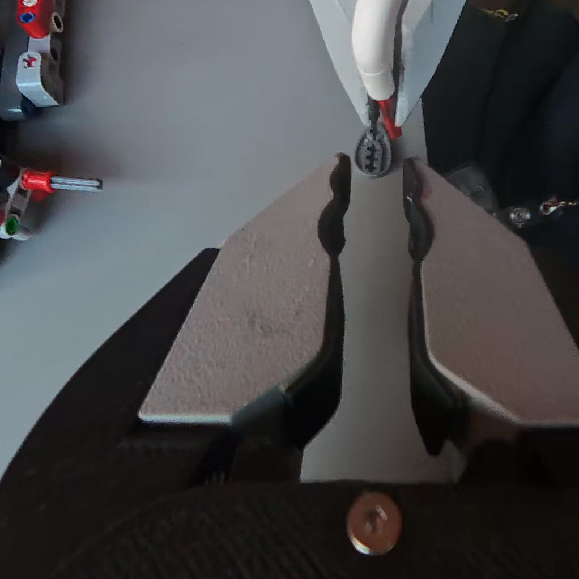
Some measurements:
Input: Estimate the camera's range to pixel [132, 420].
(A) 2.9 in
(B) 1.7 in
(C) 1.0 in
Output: (A)
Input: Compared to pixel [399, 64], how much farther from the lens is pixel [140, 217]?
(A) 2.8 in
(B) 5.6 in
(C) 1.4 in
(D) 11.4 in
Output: (A)
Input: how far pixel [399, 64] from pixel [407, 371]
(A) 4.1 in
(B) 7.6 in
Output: (A)
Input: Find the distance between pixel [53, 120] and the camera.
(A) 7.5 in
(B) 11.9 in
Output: (A)
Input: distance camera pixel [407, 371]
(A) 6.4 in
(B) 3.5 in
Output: (A)
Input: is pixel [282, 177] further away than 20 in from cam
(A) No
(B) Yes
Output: (A)
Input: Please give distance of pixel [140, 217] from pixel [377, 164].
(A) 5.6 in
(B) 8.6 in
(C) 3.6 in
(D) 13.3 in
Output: (C)
